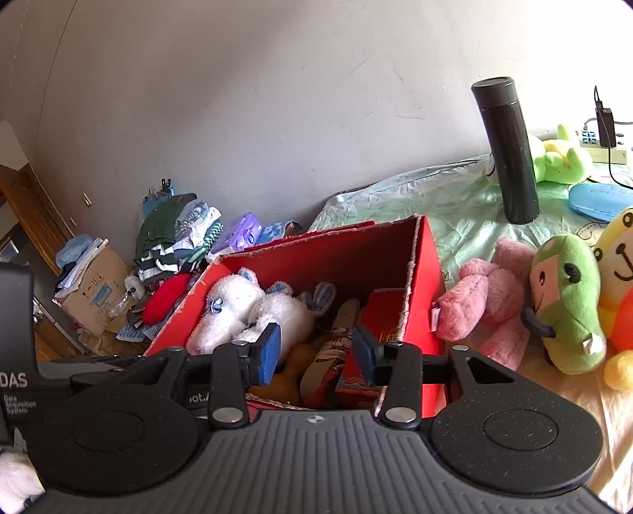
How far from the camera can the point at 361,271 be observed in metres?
0.323

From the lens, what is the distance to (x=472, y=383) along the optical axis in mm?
64

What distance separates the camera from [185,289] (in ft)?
2.245

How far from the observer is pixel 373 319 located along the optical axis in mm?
296

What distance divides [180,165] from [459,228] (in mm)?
867

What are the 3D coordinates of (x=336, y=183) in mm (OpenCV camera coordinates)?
(46, -189, 731)

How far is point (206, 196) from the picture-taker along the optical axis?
0.936 m

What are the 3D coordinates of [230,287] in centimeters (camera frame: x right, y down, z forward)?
(-10.5, 3.5, 34.4)

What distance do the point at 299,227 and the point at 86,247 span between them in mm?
1029

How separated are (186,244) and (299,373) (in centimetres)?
57.9

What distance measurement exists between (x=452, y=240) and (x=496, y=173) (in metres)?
0.135

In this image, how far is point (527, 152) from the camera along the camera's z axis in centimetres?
29.1

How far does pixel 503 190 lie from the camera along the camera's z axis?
34.4 centimetres

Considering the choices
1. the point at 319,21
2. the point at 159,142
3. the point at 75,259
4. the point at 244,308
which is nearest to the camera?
the point at 244,308

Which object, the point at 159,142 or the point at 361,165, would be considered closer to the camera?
the point at 361,165

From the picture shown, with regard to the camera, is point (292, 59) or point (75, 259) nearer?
point (292, 59)

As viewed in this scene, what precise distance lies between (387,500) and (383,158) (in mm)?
675

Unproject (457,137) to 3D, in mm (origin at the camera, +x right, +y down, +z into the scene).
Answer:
(296, -256, 537)

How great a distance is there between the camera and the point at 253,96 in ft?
2.106

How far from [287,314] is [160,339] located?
15.9 cm

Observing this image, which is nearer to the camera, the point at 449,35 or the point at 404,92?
the point at 449,35

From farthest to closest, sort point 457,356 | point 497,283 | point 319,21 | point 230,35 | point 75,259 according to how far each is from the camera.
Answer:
1. point 75,259
2. point 230,35
3. point 319,21
4. point 497,283
5. point 457,356

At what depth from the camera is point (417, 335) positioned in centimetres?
18.7
